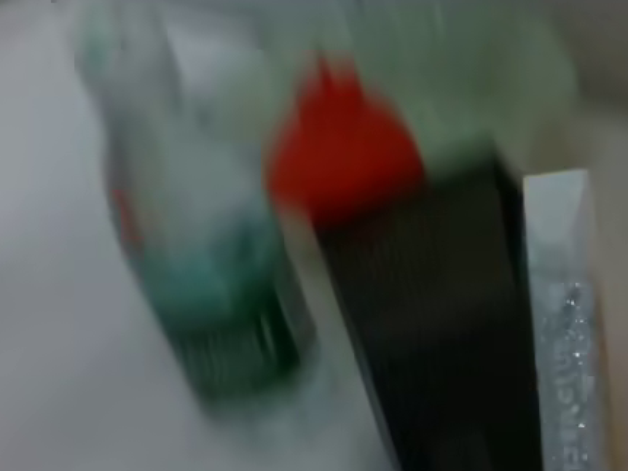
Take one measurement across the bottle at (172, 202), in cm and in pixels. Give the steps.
True size ≈ 5.6 cm
Edges: (115, 222), (260, 174)
Size in pixels = √((260 - 115)² + (222 - 174)²) = 153 px
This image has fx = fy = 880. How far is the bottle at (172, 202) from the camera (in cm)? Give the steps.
Depth = focal length × true size / size in pixels = 880 × 5.6 / 153 = 32.2 cm
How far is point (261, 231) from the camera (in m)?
0.34
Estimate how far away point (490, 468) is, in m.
0.30
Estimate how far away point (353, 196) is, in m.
0.44
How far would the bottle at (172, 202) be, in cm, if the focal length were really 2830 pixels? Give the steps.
Depth = focal length × true size / size in pixels = 2830 × 5.6 / 153 = 103.6 cm
